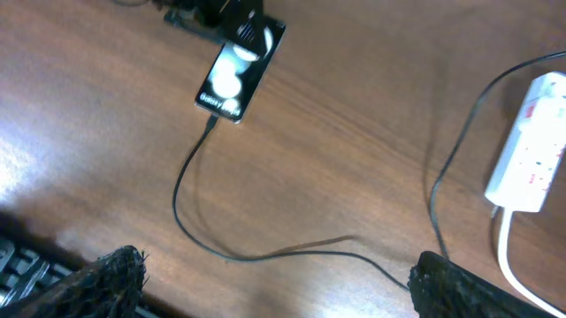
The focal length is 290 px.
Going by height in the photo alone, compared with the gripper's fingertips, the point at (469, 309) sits lower.
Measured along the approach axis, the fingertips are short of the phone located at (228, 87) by 33.6 cm.
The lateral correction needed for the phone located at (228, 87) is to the left.
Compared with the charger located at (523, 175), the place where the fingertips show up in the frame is lower.
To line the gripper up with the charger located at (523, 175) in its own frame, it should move 33.1 cm right and 11.1 cm down.
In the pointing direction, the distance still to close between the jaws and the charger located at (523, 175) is 27.4 cm.
